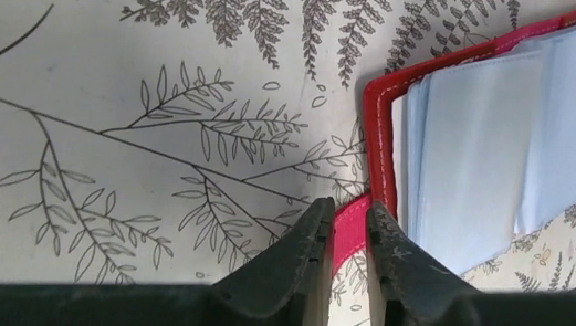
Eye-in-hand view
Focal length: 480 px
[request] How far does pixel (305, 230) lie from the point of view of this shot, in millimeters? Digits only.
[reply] 112
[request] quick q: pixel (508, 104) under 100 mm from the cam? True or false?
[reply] false
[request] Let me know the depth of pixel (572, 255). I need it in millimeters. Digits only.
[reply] 272
